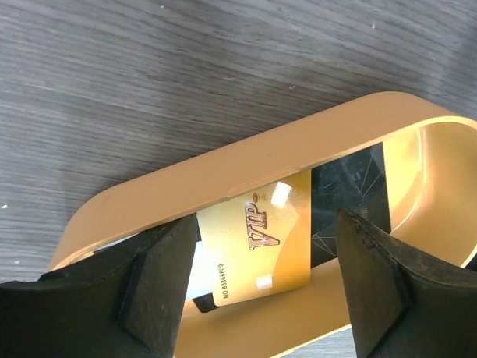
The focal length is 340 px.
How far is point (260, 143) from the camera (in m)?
0.136
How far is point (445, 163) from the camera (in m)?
0.164
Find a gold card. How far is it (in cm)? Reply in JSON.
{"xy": [255, 227], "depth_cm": 16.3}
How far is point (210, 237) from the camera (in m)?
0.159
